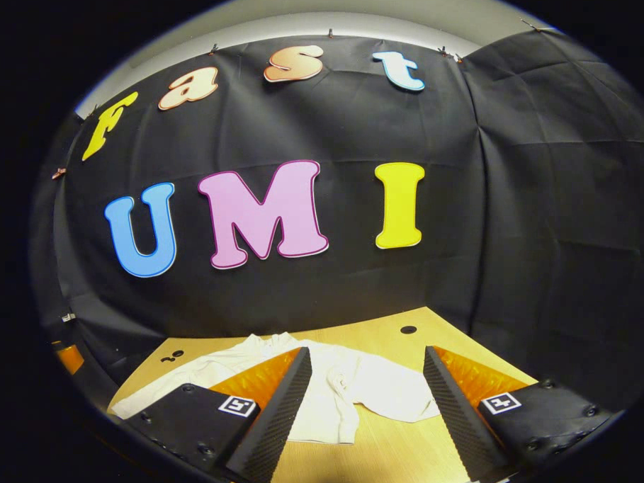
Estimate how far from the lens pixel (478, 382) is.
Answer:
68mm
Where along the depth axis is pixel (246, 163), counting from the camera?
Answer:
608mm
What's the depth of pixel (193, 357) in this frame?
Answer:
614mm
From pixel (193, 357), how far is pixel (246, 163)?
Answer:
759mm
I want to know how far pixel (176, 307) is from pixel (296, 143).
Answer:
753mm
